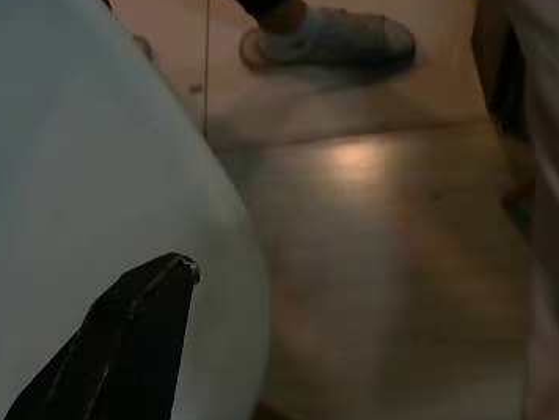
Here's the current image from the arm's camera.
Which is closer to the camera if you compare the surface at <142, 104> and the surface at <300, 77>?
Measured from the camera, the closer of the surface at <142, 104> and the surface at <300, 77> is the surface at <142, 104>.
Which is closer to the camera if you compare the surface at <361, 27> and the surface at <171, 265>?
Measured from the camera, the closer of the surface at <361, 27> and the surface at <171, 265> is the surface at <171, 265>.
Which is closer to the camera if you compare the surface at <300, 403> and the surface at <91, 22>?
Measured from the camera, the closer of the surface at <300, 403> and the surface at <91, 22> is the surface at <91, 22>.
